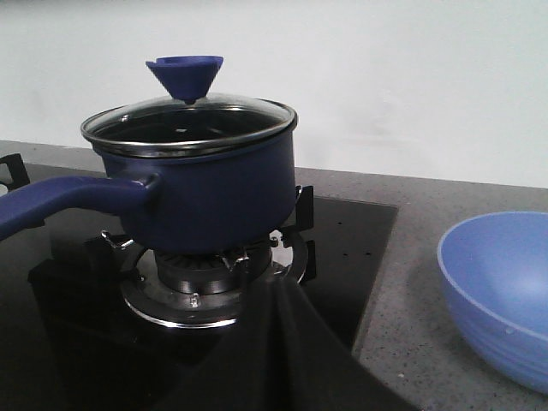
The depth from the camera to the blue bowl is 32.8 cm.
